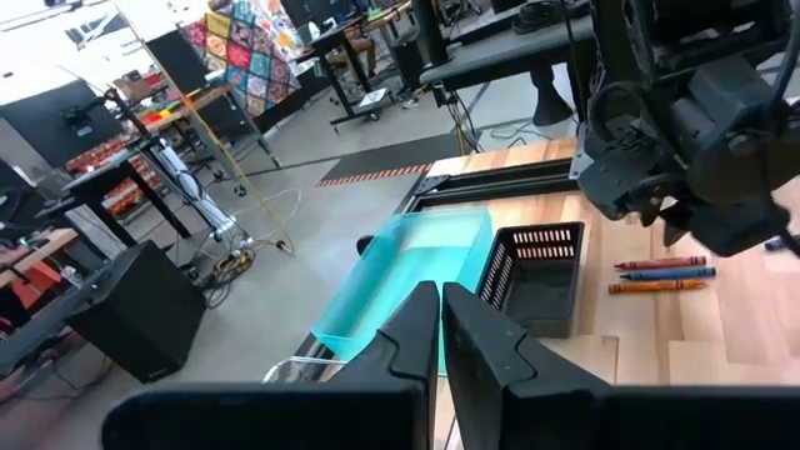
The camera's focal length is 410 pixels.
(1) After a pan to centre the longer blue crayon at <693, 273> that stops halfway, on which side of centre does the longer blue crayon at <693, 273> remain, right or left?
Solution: right
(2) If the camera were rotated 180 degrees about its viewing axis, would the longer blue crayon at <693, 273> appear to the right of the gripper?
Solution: no
